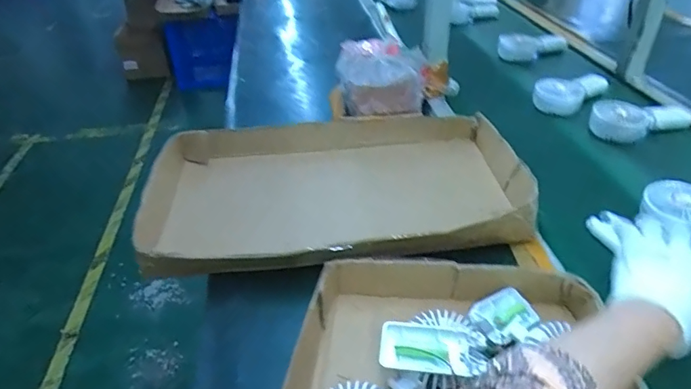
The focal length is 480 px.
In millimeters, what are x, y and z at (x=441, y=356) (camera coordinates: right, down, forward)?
(88, 149, 438)

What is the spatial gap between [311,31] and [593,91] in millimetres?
1991

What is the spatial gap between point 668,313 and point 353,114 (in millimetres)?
567

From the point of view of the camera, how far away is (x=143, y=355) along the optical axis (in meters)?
1.344

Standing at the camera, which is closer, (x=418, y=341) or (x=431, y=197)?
(x=418, y=341)

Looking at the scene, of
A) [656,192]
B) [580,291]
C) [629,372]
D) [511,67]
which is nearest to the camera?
[629,372]

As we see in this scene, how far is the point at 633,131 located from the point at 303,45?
2103 mm

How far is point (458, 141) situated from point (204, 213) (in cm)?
44.9

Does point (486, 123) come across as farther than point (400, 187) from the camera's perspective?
No

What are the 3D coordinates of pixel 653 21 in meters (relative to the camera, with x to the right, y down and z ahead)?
(0.615, -0.345, 0.952)

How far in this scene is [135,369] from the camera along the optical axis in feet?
4.295

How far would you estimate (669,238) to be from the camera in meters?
0.460

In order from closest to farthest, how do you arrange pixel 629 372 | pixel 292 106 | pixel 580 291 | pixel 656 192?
pixel 629 372 < pixel 580 291 < pixel 656 192 < pixel 292 106

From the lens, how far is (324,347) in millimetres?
522

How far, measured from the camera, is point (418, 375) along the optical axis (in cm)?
44.9

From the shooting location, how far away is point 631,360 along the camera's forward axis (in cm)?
37.6

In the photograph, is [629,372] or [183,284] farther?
[183,284]

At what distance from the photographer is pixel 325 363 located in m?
0.507

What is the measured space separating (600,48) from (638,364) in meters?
1.123

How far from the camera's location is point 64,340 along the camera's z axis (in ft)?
4.467

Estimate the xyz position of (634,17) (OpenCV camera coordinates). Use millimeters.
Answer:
(597, -366, 985)

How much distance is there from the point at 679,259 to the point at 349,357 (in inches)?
13.09

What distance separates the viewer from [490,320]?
48.7 cm
